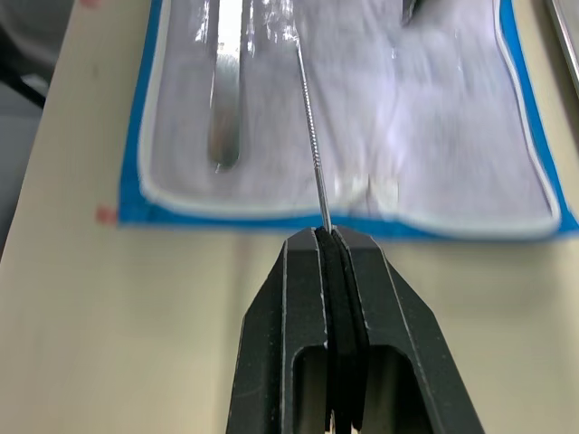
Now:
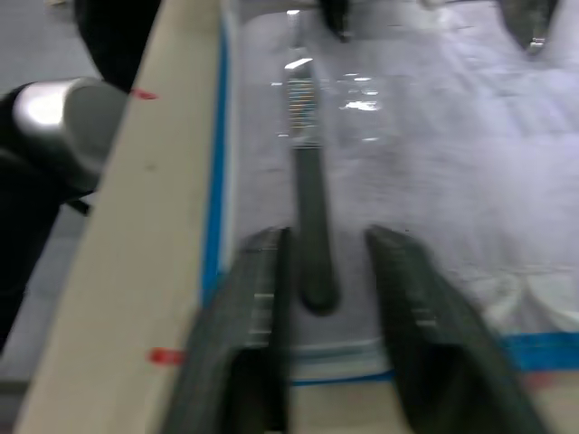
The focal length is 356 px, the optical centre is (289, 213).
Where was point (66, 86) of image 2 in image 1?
out of view
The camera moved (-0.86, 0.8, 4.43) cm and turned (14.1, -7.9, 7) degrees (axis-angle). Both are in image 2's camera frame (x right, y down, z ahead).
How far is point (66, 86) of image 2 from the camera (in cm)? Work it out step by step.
Same point in image 1: out of view, so can't triangulate
Depth by eye ≈ 26.1 cm
